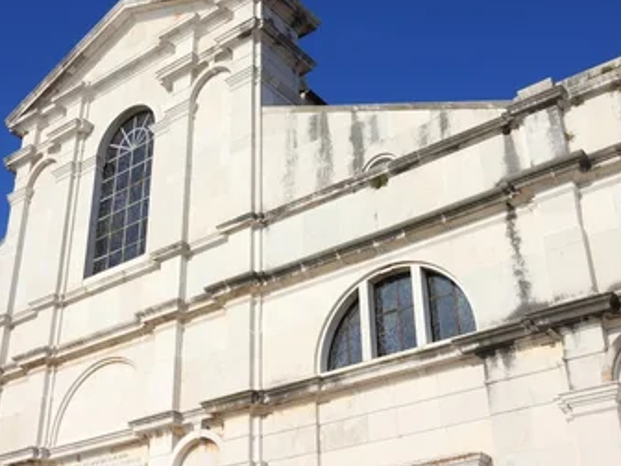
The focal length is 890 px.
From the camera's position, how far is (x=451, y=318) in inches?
472

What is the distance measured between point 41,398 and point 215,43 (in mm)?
7400

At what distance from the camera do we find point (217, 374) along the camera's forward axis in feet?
44.9

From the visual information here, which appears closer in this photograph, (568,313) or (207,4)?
(568,313)

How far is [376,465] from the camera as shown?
11605 millimetres

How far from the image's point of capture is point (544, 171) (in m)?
11.5

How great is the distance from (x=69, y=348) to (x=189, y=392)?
10.9 feet

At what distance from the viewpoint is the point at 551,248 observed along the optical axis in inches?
442

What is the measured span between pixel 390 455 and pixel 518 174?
395cm

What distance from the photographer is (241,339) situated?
13.6 meters

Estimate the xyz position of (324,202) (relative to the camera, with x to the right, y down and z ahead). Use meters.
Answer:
(0.21, -0.47, 13.91)

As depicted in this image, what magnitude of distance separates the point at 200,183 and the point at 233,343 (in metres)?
3.61

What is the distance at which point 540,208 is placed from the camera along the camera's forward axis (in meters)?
11.5

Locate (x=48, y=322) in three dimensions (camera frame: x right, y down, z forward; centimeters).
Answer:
(-501, 172, 1683)

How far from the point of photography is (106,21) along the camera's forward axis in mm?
19248

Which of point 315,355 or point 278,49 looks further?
point 278,49

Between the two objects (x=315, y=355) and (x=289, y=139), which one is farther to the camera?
(x=289, y=139)

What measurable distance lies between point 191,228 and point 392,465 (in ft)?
19.9

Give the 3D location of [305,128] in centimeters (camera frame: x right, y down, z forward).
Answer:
(-8, -175, 1496)

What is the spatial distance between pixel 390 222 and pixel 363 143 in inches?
64.8

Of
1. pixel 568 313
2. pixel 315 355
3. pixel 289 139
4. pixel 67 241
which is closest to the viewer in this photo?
pixel 568 313

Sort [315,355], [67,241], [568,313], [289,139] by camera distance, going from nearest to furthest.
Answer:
[568,313]
[315,355]
[289,139]
[67,241]

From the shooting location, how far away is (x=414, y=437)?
11.4 meters
